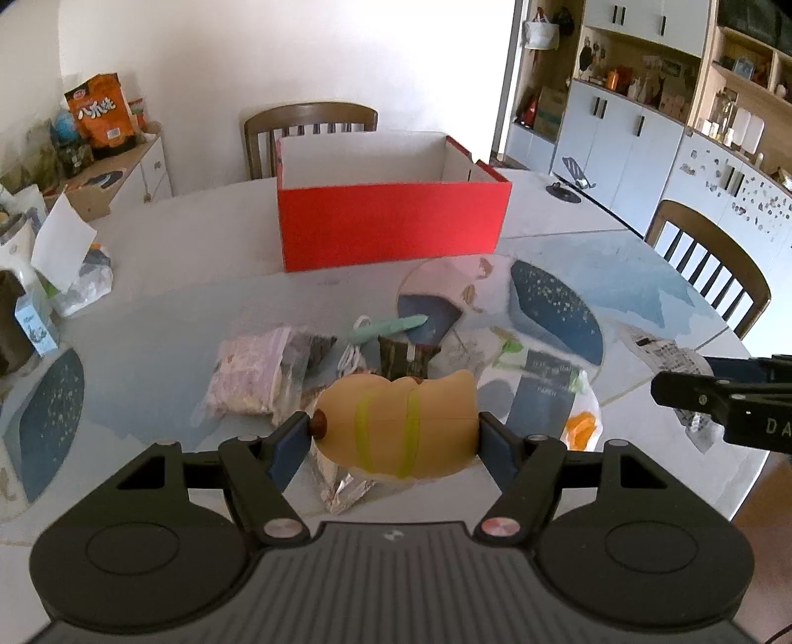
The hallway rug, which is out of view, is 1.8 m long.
> Depth comparison between the open red box seen at (391, 222) and the tan plush toy seen at (396, 421): which is farther?
open red box
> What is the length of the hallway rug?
The hallway rug is 1.8 m long.
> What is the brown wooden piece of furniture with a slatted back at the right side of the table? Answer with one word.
Chair
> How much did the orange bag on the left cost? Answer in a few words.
Can't tell from the photo.
> what length is the tan plush toy seen at (396, 421)
(Unit: millimeters) Digits only.
64
> open gripper how much for the tan plush toy seen at (396, 421)? (Unit: millimeters) Digits only.
39
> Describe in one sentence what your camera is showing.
Black gripper jaws hold a soft-looking tan object with yellow-green stripes above a round table that has several packaged items and an open red box on it, with wooden chairs and white cabinets around the room.
